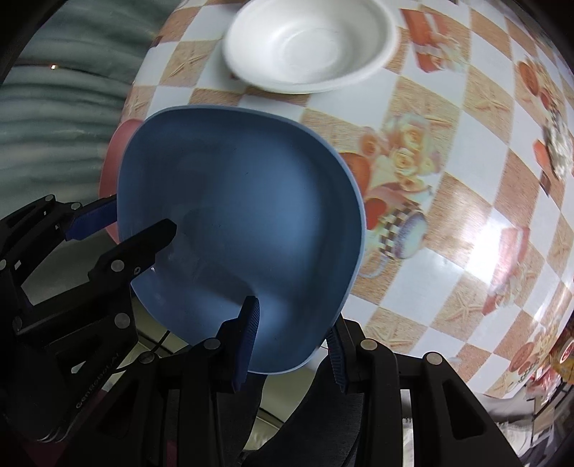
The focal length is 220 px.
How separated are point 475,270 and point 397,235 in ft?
0.288

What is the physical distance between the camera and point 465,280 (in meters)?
0.148

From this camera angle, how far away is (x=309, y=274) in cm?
11.7

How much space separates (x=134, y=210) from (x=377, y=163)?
0.575ft

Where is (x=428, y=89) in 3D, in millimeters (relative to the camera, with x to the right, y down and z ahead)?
(114, -124, 118)

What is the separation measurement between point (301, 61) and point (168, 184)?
147 millimetres

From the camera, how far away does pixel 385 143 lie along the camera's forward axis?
0.143m

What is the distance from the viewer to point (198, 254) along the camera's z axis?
13.3 cm

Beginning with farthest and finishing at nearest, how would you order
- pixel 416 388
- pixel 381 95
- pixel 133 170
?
pixel 381 95, pixel 133 170, pixel 416 388

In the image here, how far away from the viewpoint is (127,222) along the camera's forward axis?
0.118 m

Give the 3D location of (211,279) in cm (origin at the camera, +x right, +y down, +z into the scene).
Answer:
(-4.9, 2.4, 13.7)

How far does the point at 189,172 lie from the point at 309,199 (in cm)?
7.1

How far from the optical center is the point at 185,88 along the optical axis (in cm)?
17.4

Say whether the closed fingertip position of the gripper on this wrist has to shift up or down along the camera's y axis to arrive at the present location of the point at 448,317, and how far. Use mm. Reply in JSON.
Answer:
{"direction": "down", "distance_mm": 35}

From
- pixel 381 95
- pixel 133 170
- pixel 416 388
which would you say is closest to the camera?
pixel 416 388

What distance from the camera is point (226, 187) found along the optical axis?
114 millimetres

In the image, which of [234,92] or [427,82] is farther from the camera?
[234,92]

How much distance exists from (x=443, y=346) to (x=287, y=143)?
0.234 metres

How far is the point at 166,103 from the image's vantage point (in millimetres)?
184

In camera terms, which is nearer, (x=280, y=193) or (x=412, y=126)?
(x=280, y=193)

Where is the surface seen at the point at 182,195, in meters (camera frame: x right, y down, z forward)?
(-0.064, -0.029, 0.122)

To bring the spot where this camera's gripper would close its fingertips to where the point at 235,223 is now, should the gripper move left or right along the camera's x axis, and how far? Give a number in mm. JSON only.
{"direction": "left", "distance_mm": 30}

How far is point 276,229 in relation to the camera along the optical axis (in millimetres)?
115

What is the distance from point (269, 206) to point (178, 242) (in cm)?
7.0

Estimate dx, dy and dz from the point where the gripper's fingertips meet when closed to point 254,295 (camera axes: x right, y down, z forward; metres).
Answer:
(-0.021, -0.004, 0.002)

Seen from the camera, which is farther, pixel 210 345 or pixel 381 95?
pixel 381 95

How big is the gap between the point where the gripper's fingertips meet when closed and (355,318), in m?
0.090
